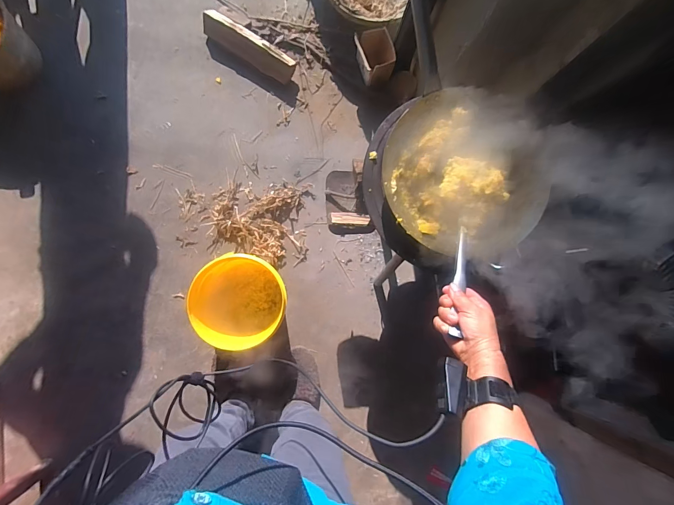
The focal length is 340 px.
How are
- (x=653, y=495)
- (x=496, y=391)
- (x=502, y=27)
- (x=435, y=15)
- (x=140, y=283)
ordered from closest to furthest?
(x=496, y=391) → (x=653, y=495) → (x=502, y=27) → (x=435, y=15) → (x=140, y=283)

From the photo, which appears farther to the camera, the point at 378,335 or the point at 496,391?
the point at 378,335

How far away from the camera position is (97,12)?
1.267 meters

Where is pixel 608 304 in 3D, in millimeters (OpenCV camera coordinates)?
(265, 51, 331)

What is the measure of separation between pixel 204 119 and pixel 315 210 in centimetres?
51.2

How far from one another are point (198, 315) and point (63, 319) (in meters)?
0.580

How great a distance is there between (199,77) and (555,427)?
1660 millimetres

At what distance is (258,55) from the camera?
3.984 ft

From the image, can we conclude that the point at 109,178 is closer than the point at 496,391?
No

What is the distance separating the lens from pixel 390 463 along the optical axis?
3.821ft

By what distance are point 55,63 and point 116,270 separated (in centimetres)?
77.7

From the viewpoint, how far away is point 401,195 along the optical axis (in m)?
0.762

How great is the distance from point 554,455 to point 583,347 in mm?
958

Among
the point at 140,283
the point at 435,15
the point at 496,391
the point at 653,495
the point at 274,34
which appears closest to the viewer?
the point at 496,391

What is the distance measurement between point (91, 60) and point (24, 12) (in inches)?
11.90

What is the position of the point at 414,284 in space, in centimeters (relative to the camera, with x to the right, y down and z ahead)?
(28.1, 11.5, 123.3)

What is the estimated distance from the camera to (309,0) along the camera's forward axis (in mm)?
1320

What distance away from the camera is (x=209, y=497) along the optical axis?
26.0 centimetres

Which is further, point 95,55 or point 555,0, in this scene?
point 95,55

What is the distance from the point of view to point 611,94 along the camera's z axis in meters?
0.874

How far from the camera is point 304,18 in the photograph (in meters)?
1.300

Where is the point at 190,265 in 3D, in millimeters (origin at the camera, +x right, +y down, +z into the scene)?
(-502, 45, 1161)

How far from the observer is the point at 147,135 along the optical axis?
3.911 ft
